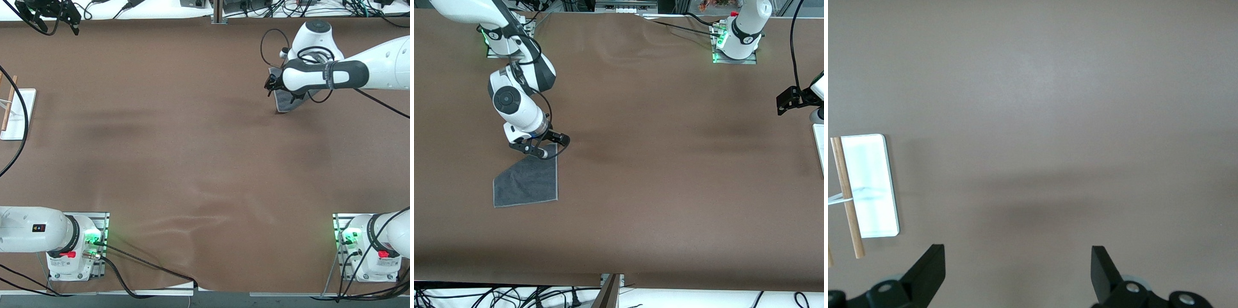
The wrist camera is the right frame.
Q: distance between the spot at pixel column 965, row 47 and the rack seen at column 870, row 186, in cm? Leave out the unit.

37.9

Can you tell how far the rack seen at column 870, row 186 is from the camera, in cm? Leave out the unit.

56.3

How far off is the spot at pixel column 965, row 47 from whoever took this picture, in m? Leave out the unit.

0.514

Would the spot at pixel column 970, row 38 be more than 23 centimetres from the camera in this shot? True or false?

true

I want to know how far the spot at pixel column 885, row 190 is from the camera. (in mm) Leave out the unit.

564

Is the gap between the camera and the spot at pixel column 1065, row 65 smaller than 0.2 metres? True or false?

false

